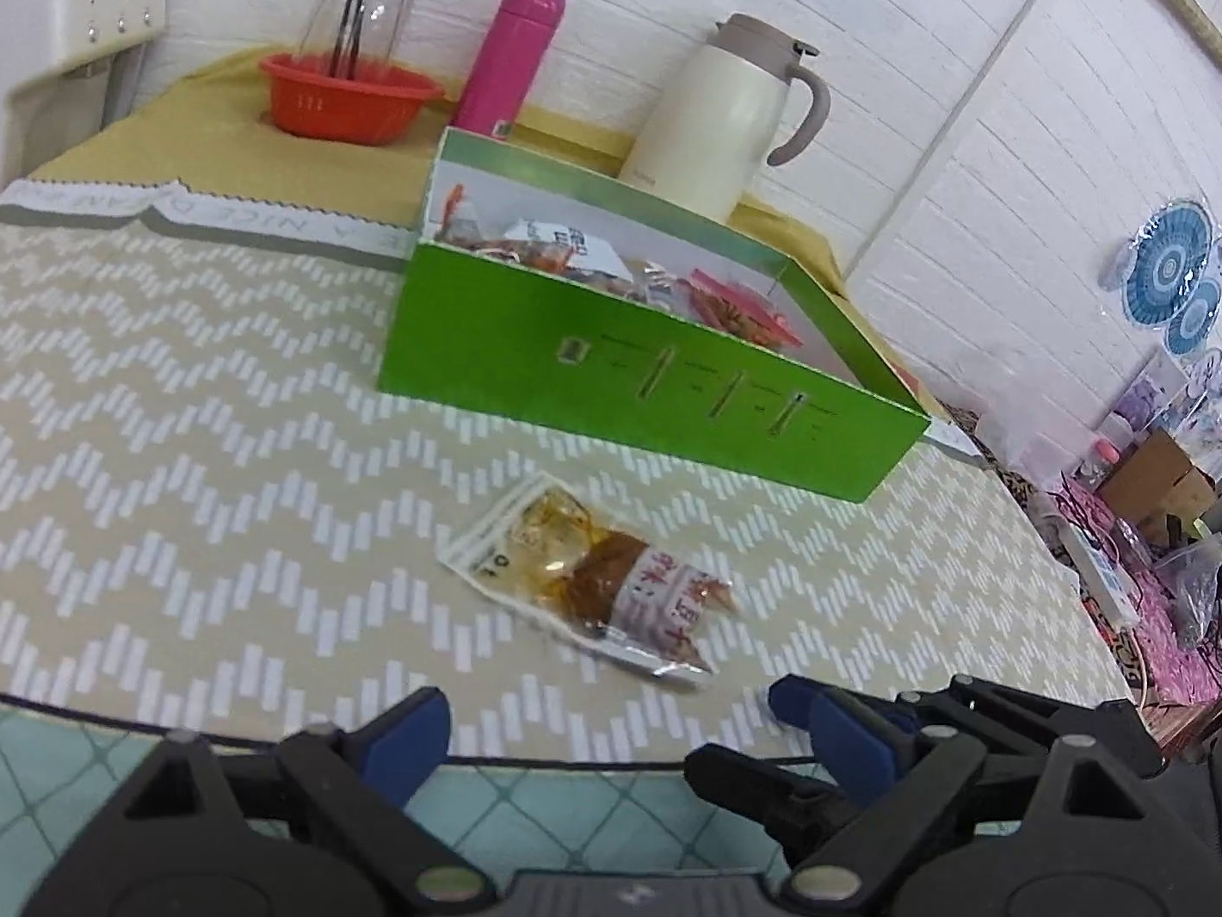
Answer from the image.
Input: Tell me how far into the scene the green box sits, measured from the camera. (Unit: centimetres)
Output: 23.4 cm
Input: What is the true 3D distance from the pink bottle seen at x=533, y=9 to the green box seen at x=484, y=335, in centimetres?
Output: 46.4 cm
Input: Determine whether the red-and-white printed label is wider than 6 cm.
Output: no
